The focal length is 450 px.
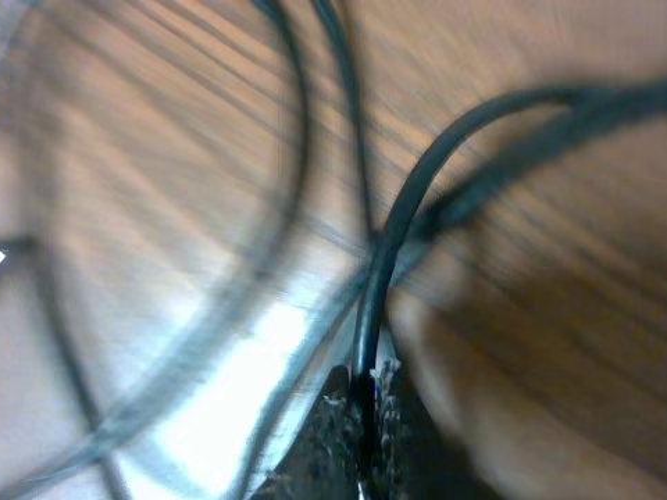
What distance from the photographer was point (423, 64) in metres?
0.118

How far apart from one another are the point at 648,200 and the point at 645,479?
0.216 ft

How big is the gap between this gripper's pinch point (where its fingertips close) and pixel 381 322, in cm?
3.1

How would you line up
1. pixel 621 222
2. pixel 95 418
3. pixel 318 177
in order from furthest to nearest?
pixel 95 418 > pixel 318 177 > pixel 621 222

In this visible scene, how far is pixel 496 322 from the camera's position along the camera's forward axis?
0.366 feet

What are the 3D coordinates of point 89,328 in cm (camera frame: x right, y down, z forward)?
(-7.9, 2.6, 15.2)

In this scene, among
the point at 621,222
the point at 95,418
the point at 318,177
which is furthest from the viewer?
the point at 95,418

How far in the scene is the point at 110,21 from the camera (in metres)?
0.150

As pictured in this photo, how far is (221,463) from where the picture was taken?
5.36 inches

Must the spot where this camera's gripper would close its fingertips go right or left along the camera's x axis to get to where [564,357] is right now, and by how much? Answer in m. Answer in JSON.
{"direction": "right", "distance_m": 0.051}

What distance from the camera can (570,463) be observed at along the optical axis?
0.106 meters

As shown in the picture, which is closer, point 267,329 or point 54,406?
point 267,329

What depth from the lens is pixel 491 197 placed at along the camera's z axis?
11.2cm

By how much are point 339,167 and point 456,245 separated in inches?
1.51

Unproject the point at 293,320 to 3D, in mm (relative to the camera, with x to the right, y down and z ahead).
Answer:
(-11, 20, 129)

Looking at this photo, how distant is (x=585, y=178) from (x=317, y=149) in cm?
7.0

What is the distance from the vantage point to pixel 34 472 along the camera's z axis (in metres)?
0.159

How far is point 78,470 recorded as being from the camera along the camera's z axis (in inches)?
6.02

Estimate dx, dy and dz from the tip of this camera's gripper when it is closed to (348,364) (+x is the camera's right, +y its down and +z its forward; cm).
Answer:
(-0.2, -0.3, 2.8)

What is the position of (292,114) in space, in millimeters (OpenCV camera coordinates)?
(-11, -39, 130)

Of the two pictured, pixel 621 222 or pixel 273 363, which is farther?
pixel 273 363

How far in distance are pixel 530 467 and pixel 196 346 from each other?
98 mm

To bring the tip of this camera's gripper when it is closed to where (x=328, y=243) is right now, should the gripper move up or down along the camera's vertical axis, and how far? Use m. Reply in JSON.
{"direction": "up", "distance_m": 0.036}

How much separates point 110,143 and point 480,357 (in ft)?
0.429

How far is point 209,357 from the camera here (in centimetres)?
13.8

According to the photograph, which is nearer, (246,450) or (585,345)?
(585,345)

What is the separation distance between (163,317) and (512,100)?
0.388 ft
